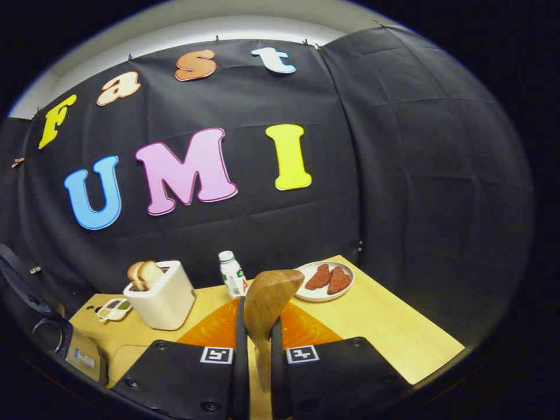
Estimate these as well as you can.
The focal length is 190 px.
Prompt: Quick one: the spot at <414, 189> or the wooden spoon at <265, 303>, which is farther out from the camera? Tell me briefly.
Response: The spot at <414, 189> is deeper.

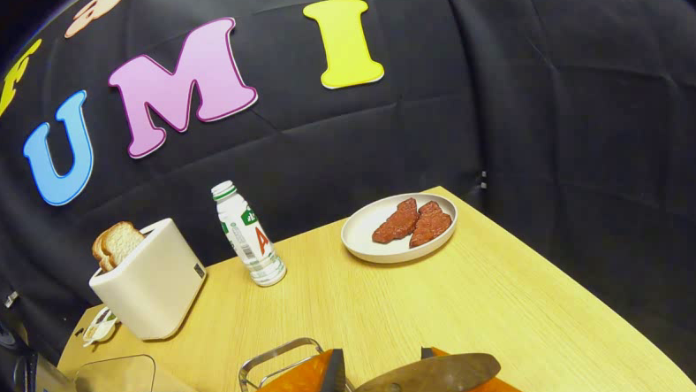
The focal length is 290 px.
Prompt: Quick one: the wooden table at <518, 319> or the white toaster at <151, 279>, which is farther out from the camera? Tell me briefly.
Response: The white toaster is deeper.

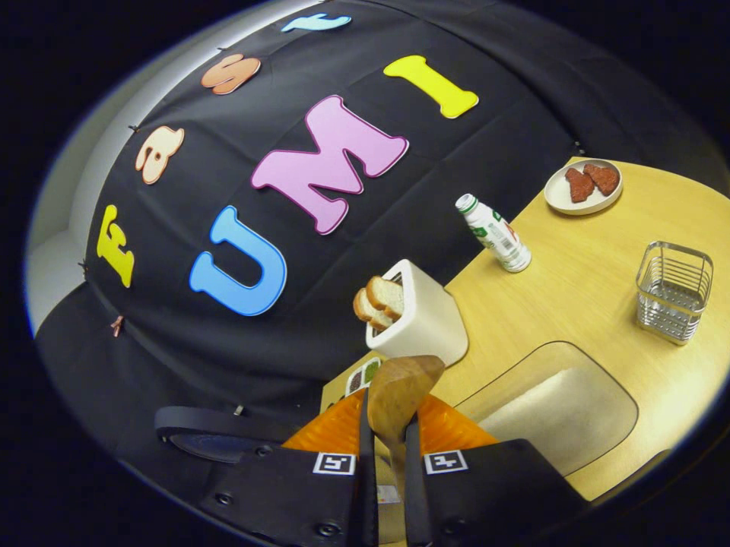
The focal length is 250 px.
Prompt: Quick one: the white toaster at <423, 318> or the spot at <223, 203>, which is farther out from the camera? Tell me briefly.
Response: The spot at <223, 203> is deeper.

